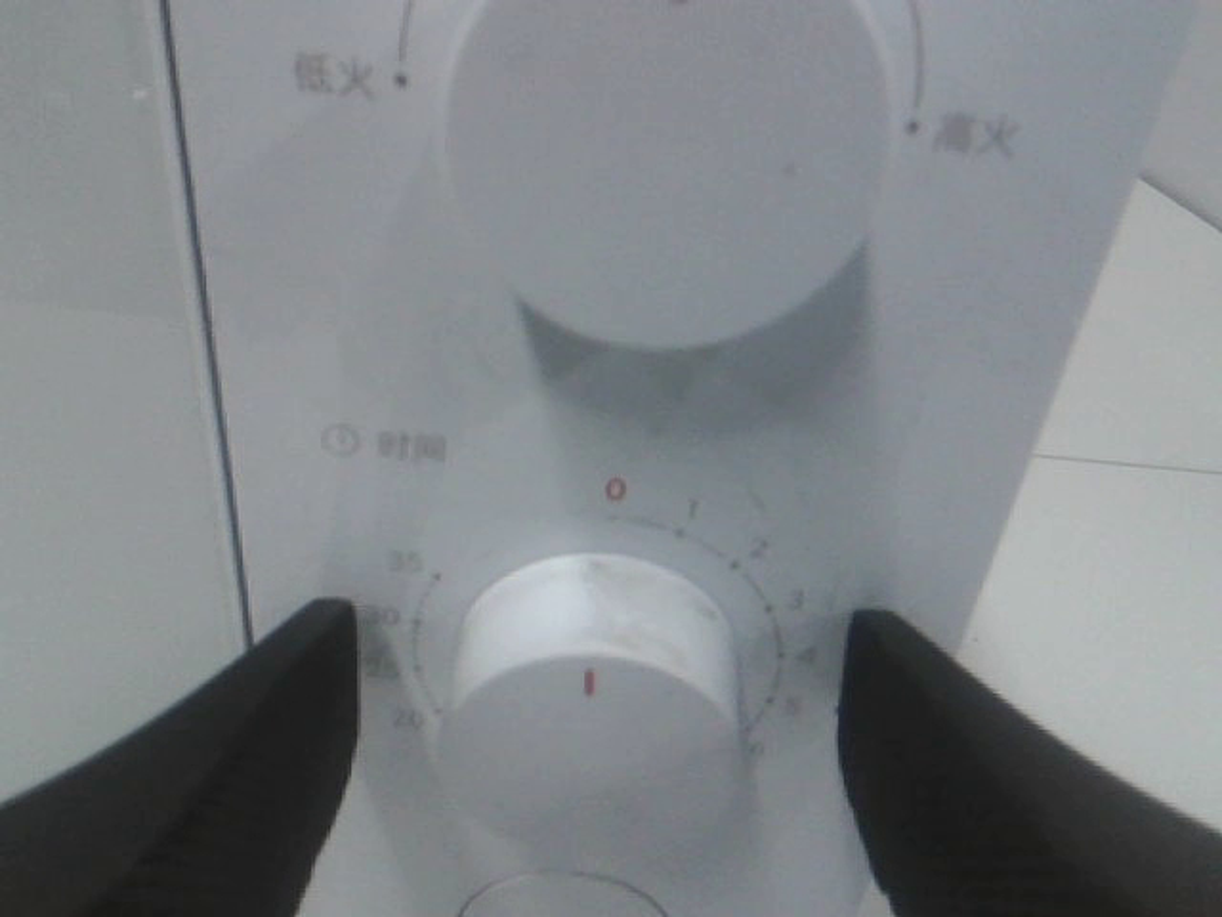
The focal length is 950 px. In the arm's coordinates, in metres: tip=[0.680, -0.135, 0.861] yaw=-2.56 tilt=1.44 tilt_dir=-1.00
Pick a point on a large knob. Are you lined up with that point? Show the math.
Large knob: at (663, 163)
Going straight down, the gripper lands at: (614, 671)
Error right in the image ≈ -0.004 m
Error up in the image ≈ -0.014 m (measured parallel to the ground, though from here the point appears above the landing spot)
Image right, in the arm's axes = (cos(yaw), sin(yaw)) = (cos(-2.56), sin(-2.56)) = (-0.836, -0.549)
Image up, in the arm's axes = (-sin(yaw), cos(yaw)) = (0.549, -0.836)
Move = error right × image right + error up × image up = -0.004 × (-0.836, -0.549) + (-0.014) × (0.549, -0.836) = (-0.004, 0.014) m
Goal = tip + move = (0.680, -0.135) + (-0.004, 0.014) = (0.676, -0.121) m
Length of the move = √((-0.004)² + 0.014²) = 0.015 m
Lined up (within 0.02 m)? 0.015 < 0.02, so yes
